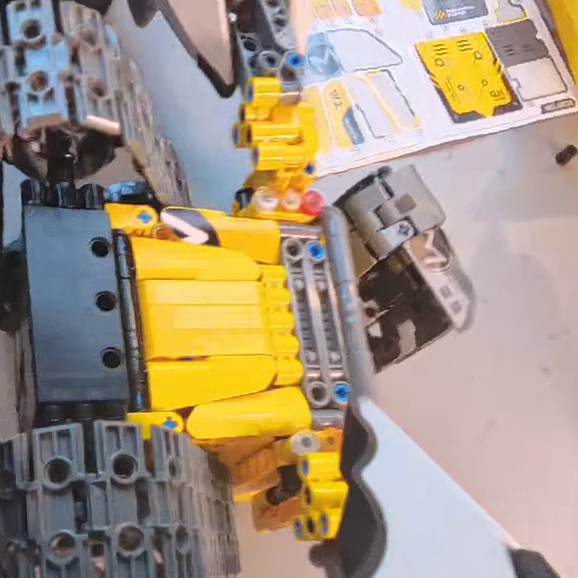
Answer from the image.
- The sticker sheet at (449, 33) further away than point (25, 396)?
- Yes.
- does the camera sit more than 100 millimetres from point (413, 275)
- Yes.
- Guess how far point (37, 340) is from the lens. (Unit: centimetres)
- Roughly 13.7 centimetres.
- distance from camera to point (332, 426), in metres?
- Looks like 0.176 metres.
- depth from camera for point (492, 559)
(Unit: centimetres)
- Its depth is about 8.7 centimetres.
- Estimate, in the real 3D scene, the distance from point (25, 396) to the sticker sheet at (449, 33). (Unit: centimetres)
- Best guess: 36.0 centimetres.
